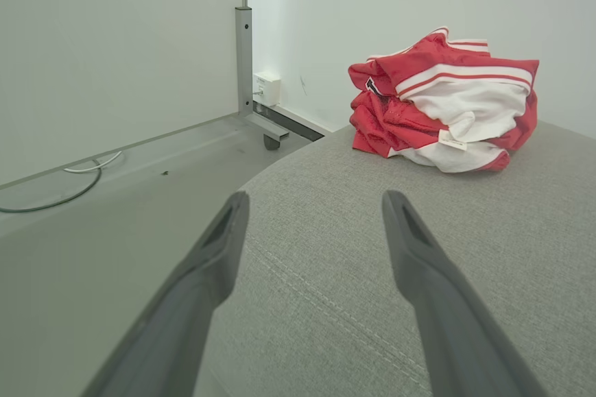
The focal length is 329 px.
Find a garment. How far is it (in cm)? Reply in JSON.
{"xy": [449, 103], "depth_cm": 30.4}
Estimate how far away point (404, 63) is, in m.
0.320
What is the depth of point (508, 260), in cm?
24.5
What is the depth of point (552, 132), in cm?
43.0
